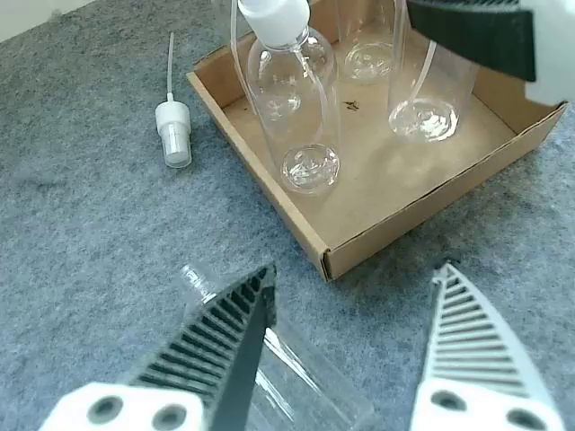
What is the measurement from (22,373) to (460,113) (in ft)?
0.92

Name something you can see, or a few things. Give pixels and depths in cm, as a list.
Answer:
- uncapped bottle [305,377]: 19.7 cm

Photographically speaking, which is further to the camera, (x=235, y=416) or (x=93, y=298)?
(x=93, y=298)

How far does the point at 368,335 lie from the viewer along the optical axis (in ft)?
0.66

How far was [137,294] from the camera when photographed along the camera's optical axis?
232mm

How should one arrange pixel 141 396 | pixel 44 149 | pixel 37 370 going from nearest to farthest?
pixel 141 396, pixel 37 370, pixel 44 149

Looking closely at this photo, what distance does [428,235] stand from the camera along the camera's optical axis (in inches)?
8.67

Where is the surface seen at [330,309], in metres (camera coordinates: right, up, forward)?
(0.022, -0.049, 0.210)

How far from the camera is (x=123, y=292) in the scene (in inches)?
9.21

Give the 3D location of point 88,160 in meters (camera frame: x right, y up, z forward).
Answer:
(-0.138, 0.039, 0.284)

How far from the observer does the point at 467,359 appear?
0.272 ft

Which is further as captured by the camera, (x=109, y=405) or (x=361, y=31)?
(x=361, y=31)

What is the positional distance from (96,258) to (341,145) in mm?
166

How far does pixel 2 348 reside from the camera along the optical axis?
23.0 cm

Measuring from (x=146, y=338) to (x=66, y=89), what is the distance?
21.9cm

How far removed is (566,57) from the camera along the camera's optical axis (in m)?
0.11

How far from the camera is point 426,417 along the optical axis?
6.9 centimetres

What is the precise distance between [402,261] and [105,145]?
216 millimetres
